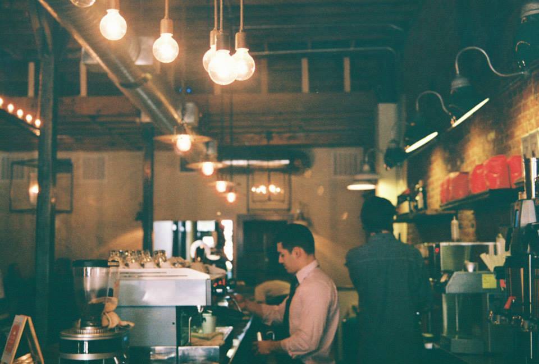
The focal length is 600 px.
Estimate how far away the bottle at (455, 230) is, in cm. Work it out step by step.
Edge pixels: (454, 215), (456, 241)
Real size: about 22.1 cm
Apparent size = sqrt((456 - 454)^2 + (241 - 215)^2) = 26 px
Depth = focal length * real size / apparent size = 600 * 22.1 / 26 = 510.0 cm
